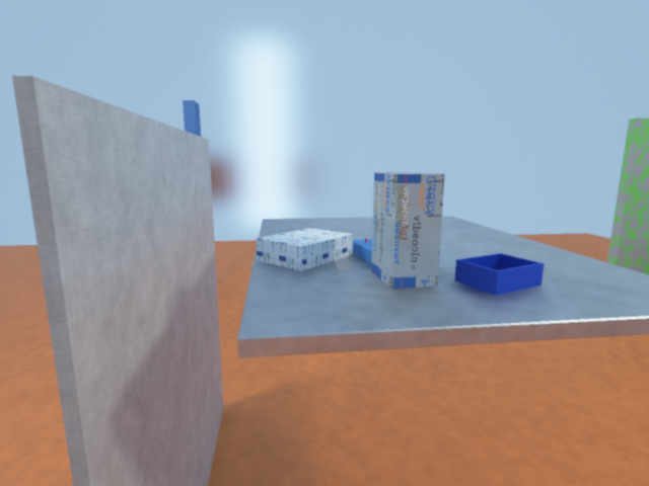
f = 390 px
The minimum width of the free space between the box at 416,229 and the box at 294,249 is 0.112 m.
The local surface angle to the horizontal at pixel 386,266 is 90°.
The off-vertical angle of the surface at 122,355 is 0°.
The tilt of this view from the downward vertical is 78°.
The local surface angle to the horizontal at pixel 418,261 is 90°.
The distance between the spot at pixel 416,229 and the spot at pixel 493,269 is 0.145 m.
